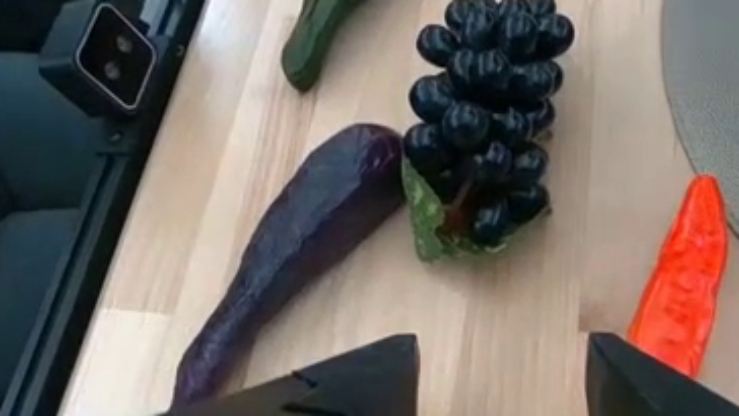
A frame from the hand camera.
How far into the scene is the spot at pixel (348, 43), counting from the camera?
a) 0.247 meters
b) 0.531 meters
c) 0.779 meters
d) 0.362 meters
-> d
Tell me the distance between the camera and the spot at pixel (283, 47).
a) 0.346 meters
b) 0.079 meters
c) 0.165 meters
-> a
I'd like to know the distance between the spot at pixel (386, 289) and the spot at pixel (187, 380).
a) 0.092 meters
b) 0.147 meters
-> a
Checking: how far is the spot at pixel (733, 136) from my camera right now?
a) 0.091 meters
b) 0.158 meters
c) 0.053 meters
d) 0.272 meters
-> d
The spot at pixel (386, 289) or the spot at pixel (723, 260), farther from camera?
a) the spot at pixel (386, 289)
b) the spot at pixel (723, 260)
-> a
